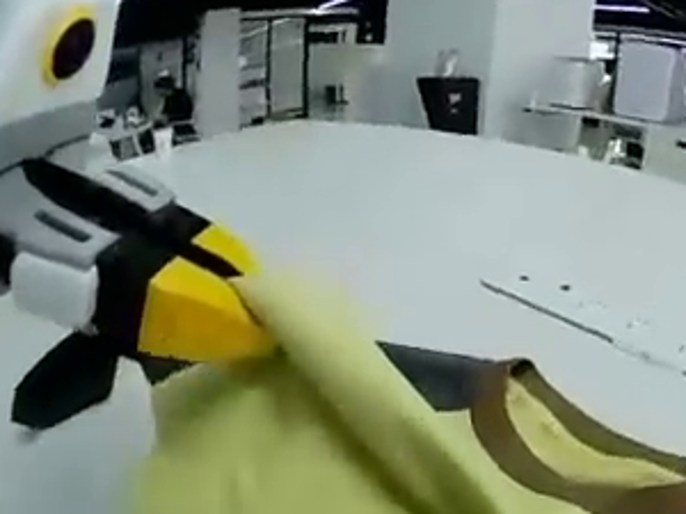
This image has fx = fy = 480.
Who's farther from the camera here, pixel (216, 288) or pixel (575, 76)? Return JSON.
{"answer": "pixel (575, 76)"}
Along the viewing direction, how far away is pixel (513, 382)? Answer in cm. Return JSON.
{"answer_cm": 24.0}
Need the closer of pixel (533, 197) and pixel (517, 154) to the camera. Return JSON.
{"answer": "pixel (533, 197)"}
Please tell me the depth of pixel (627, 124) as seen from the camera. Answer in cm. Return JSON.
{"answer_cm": 194.5}
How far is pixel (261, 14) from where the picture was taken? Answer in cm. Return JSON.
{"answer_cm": 602.1}
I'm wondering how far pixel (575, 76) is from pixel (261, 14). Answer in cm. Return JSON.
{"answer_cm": 509.9}
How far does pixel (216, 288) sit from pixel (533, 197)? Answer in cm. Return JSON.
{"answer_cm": 56.2}
